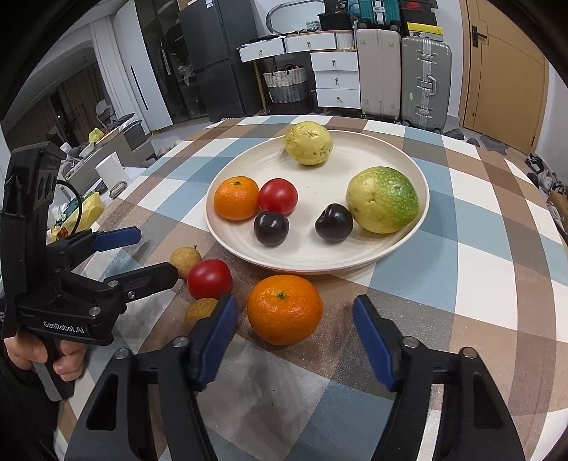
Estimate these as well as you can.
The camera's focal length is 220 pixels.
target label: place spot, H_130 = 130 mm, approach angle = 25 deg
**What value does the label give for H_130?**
The label gives H_130 as 130 mm.

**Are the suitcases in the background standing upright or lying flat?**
Standing upright.

**between the red tomato @ (209, 278) and point (452, 160) which is further from camera**
point (452, 160)

**If you stretched a string from the red tomato @ (209, 278) straight to the loose round orange @ (284, 309), how long would it be (inches)? Number only.**
2.4

**Of the loose round orange @ (284, 309) and point (239, 103), which lies nearer to the camera?**
loose round orange @ (284, 309)

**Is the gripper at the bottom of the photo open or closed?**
It is open.

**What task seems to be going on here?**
Small round produce seems to be getting moved between the table and a shallow dish.

